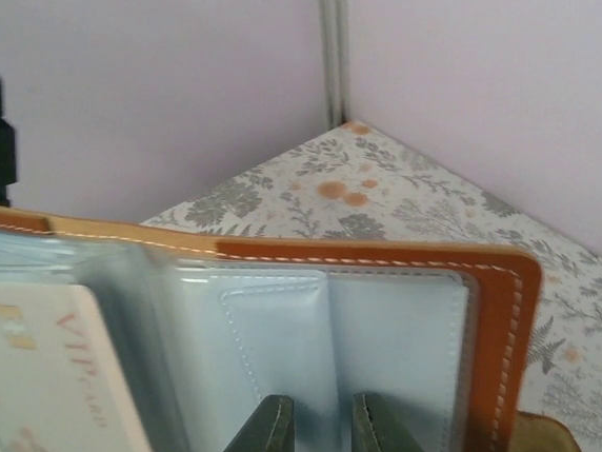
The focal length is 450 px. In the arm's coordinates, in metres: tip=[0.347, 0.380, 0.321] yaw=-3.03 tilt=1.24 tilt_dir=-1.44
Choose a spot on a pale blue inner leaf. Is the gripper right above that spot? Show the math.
Pale blue inner leaf: pixel (387, 337)
Spot straight below the gripper: (328, 417)
Error right in the image ≈ 0.013 m
Error up in the image ≈ 0.005 m
Image right, in the arm's axes = (cos(yaw), sin(yaw)) = (cos(-3.03), sin(-3.03)) = (-0.994, -0.111)
Image up, in the arm's axes = (-sin(yaw), cos(yaw)) = (0.111, -0.994)
Move = error right × image right + error up × image up = 0.013 × (-0.994, -0.111) + 0.005 × (0.111, -0.994) = (-0.012, -0.006) m
Goal = tip + move = (0.347, 0.380) + (-0.012, -0.006) = (0.335, 0.374) m
Distance to move = √((-0.012)² + (-0.006)²) = 0.013 m
Lined up (within 0.02 m)? 0.013 < 0.02, so yes
